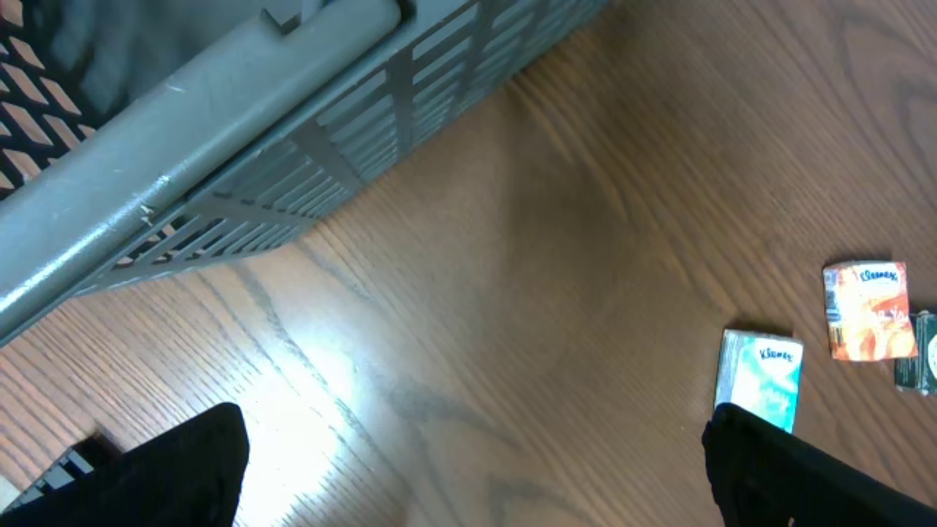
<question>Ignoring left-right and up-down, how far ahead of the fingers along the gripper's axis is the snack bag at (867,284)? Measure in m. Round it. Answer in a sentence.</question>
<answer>The fingertips would draw level with the snack bag at (867,284) after a forward move of 0.24 m.</answer>
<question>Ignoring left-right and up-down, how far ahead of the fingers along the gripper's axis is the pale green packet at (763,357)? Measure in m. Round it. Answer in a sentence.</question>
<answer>The fingertips would draw level with the pale green packet at (763,357) after a forward move of 0.21 m.</answer>
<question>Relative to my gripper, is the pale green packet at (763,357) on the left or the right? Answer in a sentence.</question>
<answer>The pale green packet at (763,357) is positioned to the gripper's right.</answer>
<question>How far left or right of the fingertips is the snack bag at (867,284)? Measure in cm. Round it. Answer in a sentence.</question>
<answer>The left-right offset of the snack bag at (867,284) with respect to the end effector is 30 cm to the right.</answer>
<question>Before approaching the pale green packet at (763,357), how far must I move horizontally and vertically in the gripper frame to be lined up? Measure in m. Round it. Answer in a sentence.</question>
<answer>To center the pale green packet at (763,357) on the tool axis, the gripper moves 0.21 m to the right and 0.14 m down.</answer>
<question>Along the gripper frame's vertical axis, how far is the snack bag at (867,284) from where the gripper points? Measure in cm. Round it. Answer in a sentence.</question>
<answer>In the gripper's frame, the vertical correction needed to align with the snack bag at (867,284) is 10 cm down.</answer>
